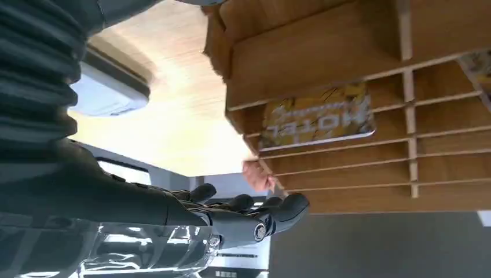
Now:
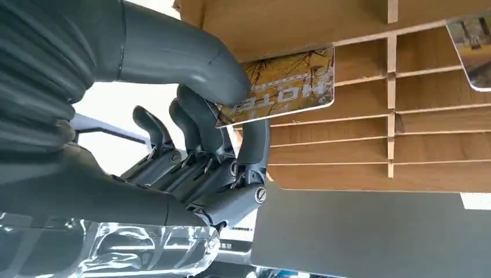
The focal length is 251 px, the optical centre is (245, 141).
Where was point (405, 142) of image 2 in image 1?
[427, 164]
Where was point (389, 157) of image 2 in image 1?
[413, 178]
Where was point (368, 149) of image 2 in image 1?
[389, 172]
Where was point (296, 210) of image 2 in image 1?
[312, 236]
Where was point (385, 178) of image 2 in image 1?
[408, 199]
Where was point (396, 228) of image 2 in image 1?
[417, 251]
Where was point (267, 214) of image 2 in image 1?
[283, 243]
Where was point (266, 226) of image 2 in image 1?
[282, 254]
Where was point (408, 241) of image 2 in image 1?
[432, 264]
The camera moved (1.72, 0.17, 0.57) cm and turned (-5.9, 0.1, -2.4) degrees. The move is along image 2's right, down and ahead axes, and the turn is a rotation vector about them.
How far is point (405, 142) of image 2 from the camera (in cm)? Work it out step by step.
Match in image 1: (427, 164)
Lens distortion: small
Without the rotation = (427, 164) rotated by (5.9, -0.1, 2.4) degrees = (425, 146)
Disparity in x = 425 - 405 = 20 px
Pixels from centre = 425 - 245 = 180 px
Depth = (focal length * move right - pixels from centre * move ahead) / disparity = (251 * 1.72 - 180 * 0.57) / 20 = (431.72 - 102.6) / 20 = 329.12 / 20 = 16.5 cm
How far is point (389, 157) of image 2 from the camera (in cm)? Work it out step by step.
Match in image 1: (413, 178)
Lens distortion: small
Without the rotation = (413, 178) rotated by (5.9, -0.1, 2.4) degrees = (409, 159)
Disparity in x = 409 - 389 = 20 px
Pixels from centre = 409 - 245 = 164 px
Depth = (focal length * move right - pixels from centre * move ahead) / disparity = (251 * 1.72 - 164 * 0.57) / 20 = (431.72 - 93.48) / 20 = 338.24 / 20 = 16.9 cm
